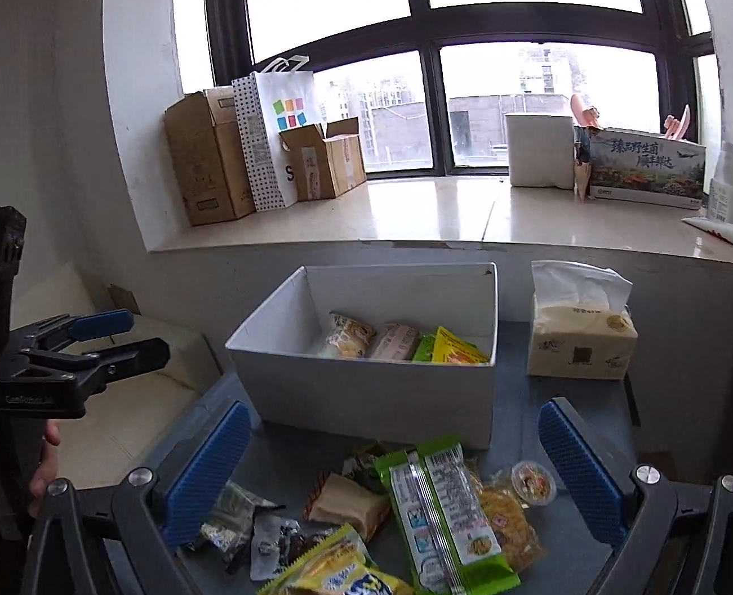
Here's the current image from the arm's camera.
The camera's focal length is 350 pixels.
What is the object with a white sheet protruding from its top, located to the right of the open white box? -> A pack of tissues
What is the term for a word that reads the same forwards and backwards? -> A word that reads the same forwards and backwards is called a palindrome.
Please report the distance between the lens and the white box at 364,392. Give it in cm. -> Seen from the camera, the white box at 364,392 lies at a depth of 32.5 cm.
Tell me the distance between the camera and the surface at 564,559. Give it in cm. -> The surface at 564,559 has a depth from the camera of 19.3 cm.
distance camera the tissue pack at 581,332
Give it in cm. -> The tissue pack at 581,332 lies at roughly 34.1 cm from the camera.
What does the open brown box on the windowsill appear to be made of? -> Cardboard
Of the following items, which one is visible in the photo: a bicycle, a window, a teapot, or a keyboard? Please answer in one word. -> Window
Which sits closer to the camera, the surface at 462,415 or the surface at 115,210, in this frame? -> The nearer to the camera, of the surface at 462,415 and the surface at 115,210, is the surface at 462,415.
